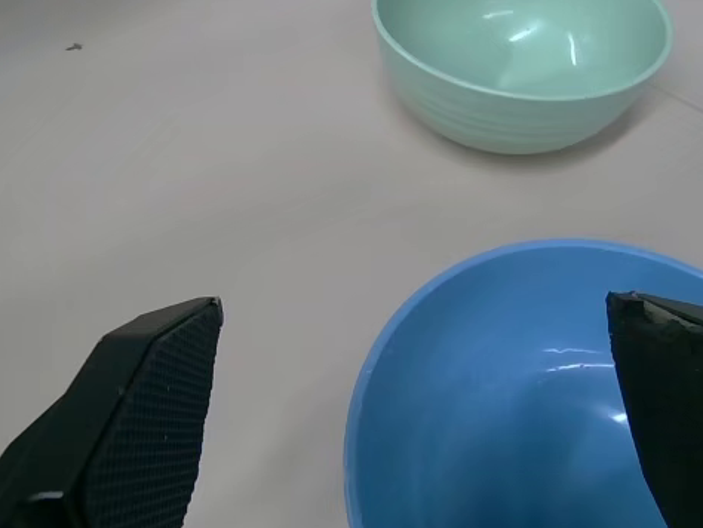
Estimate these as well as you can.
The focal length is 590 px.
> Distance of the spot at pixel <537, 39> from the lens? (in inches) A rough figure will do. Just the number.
11
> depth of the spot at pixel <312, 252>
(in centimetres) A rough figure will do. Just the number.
22
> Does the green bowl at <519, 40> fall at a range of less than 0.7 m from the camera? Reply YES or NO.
YES
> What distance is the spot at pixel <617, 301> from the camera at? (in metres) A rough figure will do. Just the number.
0.10
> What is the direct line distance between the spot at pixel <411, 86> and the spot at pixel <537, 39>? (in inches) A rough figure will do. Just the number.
4
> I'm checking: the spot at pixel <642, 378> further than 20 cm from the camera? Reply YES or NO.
NO
